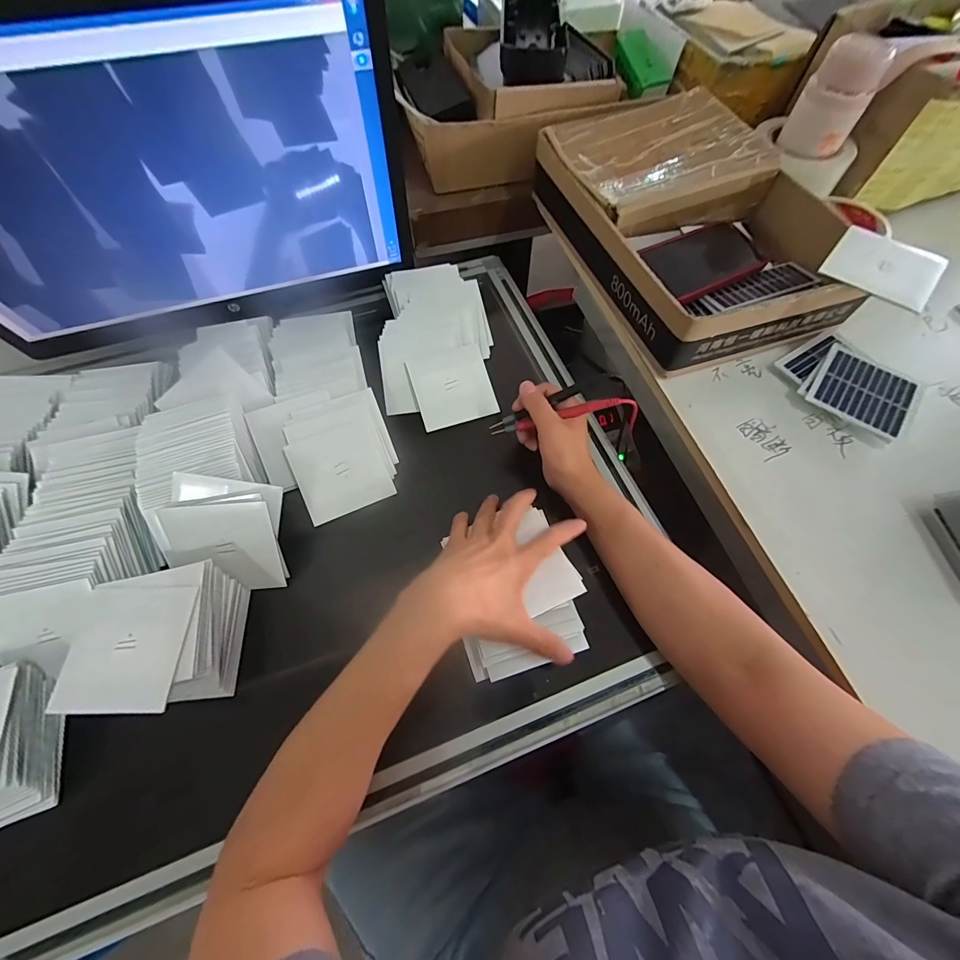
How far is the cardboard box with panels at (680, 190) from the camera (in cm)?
48.0
